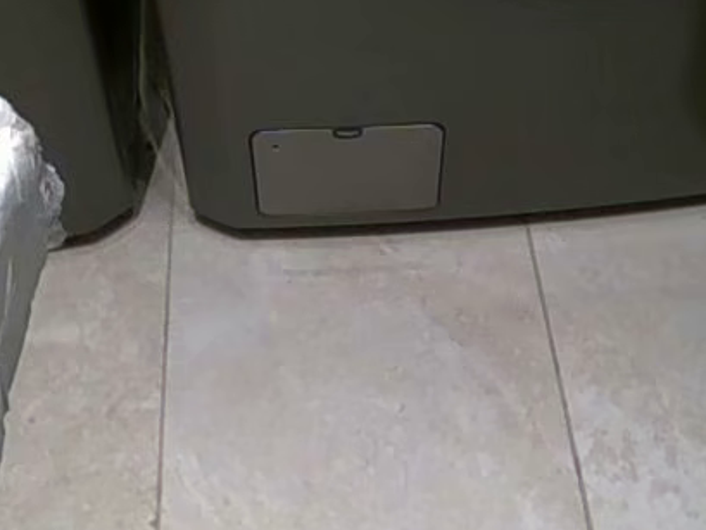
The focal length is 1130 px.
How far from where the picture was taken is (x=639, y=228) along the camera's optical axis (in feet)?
3.424

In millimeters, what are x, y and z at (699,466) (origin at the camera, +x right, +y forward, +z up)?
(272, 901, -158)

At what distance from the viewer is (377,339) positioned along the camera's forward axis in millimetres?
971

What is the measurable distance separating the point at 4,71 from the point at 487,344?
459 mm

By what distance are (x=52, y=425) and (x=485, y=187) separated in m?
0.424

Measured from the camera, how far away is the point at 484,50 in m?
0.865

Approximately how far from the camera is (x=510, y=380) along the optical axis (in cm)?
94.8

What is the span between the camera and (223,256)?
1.023 meters

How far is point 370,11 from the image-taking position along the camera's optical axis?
2.699ft

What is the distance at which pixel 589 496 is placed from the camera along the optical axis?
0.884m

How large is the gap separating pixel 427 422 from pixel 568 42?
0.324 meters

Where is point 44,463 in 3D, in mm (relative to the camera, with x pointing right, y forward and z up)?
(-254, 899, -160)

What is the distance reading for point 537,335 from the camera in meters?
0.974

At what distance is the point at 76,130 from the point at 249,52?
176mm

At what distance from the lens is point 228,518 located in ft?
2.862

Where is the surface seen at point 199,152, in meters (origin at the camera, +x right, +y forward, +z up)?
(-0.135, 0.951, 0.098)

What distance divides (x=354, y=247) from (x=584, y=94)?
9.94 inches

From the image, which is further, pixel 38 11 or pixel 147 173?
pixel 147 173

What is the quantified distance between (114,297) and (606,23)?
0.482 metres
